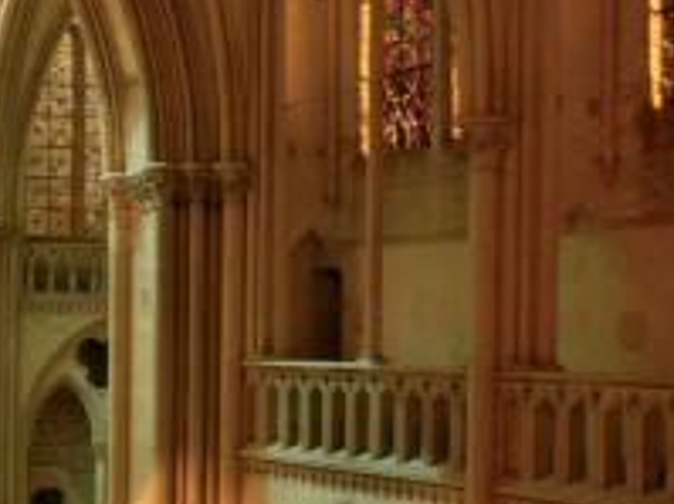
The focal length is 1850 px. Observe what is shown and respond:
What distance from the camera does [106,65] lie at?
40.5 feet

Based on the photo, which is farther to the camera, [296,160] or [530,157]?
[296,160]

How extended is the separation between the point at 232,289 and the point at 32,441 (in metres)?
7.72

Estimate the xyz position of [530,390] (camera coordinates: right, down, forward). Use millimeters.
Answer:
(913, 669, 9081)

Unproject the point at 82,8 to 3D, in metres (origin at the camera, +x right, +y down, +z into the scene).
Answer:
(-1.68, -1.62, 12.34)

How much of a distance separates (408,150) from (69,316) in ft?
24.9

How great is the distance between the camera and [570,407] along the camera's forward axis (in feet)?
29.0

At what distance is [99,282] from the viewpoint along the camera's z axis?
1802cm

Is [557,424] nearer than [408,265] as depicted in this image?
Yes

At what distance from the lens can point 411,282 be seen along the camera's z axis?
10.6 meters

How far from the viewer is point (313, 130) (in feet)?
37.4

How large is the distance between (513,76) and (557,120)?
311 millimetres

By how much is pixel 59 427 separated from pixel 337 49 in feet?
29.2

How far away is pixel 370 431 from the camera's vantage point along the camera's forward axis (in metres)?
10.4

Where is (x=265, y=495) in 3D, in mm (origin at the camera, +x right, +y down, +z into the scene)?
(-430, 1494, 11371)

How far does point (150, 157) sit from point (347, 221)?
1449 millimetres

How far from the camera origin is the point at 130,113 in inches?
480

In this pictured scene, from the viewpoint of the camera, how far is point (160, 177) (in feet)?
38.6

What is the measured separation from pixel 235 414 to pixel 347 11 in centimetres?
255

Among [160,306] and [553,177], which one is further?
[160,306]

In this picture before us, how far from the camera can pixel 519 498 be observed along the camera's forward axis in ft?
29.8
